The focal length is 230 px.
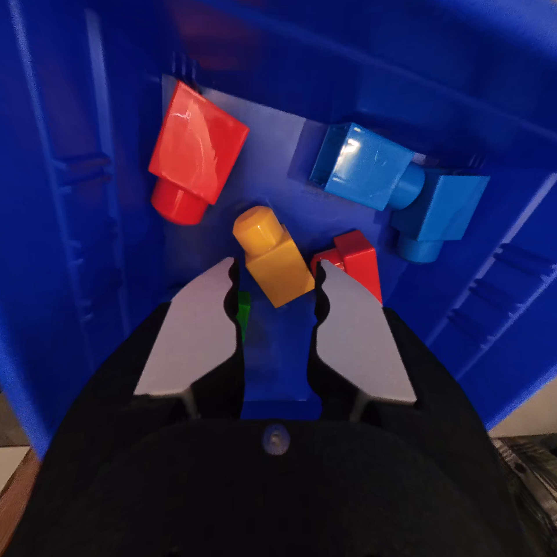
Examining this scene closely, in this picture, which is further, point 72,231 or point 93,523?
point 72,231

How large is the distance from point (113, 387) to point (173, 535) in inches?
1.51

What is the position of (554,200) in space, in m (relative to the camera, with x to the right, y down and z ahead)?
(0.133, -0.038, 0.113)

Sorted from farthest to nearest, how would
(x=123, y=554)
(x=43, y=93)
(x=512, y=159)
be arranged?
(x=512, y=159)
(x=43, y=93)
(x=123, y=554)

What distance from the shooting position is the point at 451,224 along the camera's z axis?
0.139 m

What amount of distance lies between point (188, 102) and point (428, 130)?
102 mm

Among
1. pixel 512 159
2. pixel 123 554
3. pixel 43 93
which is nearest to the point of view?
pixel 123 554

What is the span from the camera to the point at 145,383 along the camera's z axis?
2.49 inches

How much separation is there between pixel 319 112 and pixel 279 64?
44mm

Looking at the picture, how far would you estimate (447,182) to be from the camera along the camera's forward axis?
125 millimetres

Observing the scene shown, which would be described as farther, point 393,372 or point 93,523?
point 393,372

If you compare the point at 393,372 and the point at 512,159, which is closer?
the point at 393,372

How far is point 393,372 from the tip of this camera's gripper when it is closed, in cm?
9.1

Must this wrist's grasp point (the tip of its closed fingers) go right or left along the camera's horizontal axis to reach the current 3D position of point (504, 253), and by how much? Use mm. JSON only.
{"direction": "right", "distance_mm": 126}

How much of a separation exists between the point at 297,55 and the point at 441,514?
0.111 m

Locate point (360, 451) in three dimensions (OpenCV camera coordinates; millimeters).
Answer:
(17, 35, 48)

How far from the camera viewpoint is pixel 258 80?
91mm

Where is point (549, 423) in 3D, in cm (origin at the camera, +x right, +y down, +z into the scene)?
(50.0, 26.8, 43.2)

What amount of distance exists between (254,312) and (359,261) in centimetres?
9.4

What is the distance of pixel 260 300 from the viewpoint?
188 mm

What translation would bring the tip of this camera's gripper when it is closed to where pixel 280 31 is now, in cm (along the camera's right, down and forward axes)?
(0.1, -5.2, -8.6)

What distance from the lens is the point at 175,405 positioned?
5.9 centimetres

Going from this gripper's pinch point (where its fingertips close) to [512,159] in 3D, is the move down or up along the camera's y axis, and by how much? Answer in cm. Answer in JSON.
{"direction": "up", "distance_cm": 4.8}

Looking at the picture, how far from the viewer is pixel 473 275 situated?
0.467 ft

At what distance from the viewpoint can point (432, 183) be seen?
5.04 inches

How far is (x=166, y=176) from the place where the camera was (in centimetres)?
10.5

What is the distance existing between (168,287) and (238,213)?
7.6cm
